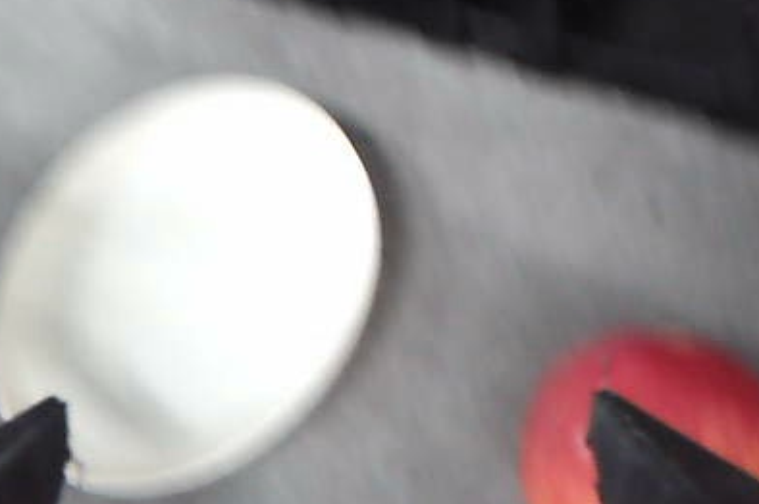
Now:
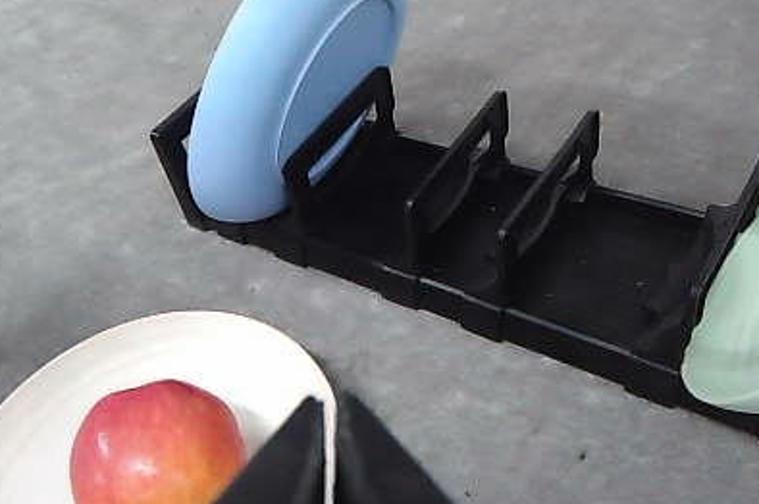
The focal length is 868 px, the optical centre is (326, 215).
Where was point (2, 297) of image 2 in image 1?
[38, 82]
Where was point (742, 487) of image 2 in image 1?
out of view
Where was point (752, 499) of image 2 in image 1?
out of view
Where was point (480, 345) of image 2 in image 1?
[537, 88]
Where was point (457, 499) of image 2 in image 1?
[506, 268]
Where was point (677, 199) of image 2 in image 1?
out of view
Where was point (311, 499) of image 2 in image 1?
on the gripper
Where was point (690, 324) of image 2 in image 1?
out of view
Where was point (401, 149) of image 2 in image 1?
out of view
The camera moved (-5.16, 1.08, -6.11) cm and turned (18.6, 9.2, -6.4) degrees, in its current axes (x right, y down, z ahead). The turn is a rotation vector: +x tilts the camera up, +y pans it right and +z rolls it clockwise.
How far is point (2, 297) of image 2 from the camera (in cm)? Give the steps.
In image 1: (38, 82)
Lens distortion: small
Corrected for the turn = (38, 82) rotated by (-18.6, -9.2, 6.4) degrees = (-125, 325)
Parallax in x = -125 - 2 = -127 px
Pixels from centre = -125 - 326 = -451 px
Depth = (focal length * move right - pixels from centre * move ahead) / parallax = (868 * (-5.16) - (-451) * (-6.11)) / (-127) = (-4478.88 - 2755.61) / (-127) = -7234.49 / (-127) = 57.0 cm
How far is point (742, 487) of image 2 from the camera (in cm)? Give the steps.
In image 1: out of view, so can't triangulate
Estimated depth: about 37.8 cm
